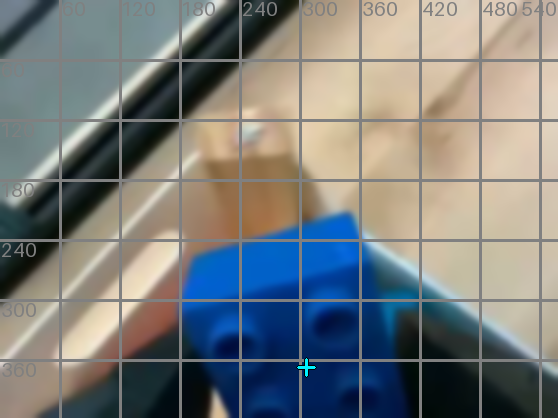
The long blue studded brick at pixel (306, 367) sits 1.0 inches from the gripper's fingertips.
